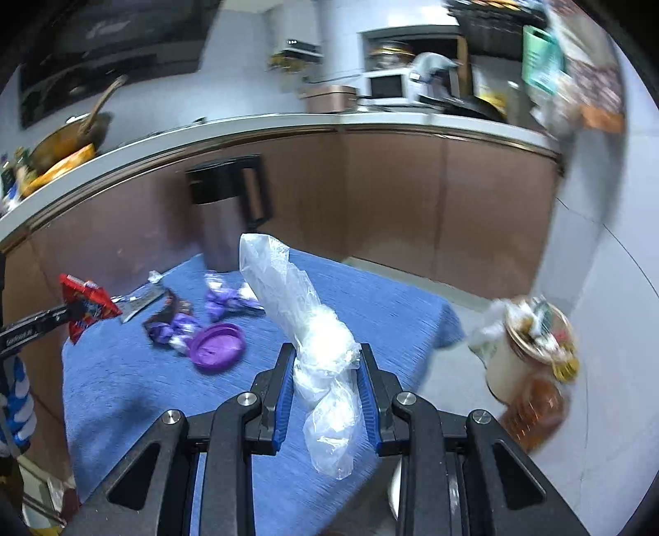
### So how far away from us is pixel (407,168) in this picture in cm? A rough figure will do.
around 90cm

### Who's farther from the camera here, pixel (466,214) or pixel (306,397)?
pixel (466,214)

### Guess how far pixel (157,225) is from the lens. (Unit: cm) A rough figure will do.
around 52cm

